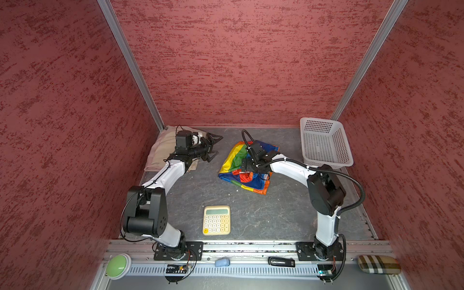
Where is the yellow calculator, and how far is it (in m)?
(216, 219), 0.822 m
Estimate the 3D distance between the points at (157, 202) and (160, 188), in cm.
3.7
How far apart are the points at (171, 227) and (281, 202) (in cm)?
54.8
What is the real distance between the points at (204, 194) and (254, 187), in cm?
27.1
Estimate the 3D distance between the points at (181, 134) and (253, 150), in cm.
30.5
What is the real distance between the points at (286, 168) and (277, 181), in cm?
38.3
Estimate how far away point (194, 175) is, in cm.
99.9
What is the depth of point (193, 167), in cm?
100.6
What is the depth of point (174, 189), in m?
0.939
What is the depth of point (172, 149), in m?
1.034
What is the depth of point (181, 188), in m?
0.943
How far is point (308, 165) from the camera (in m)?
0.579
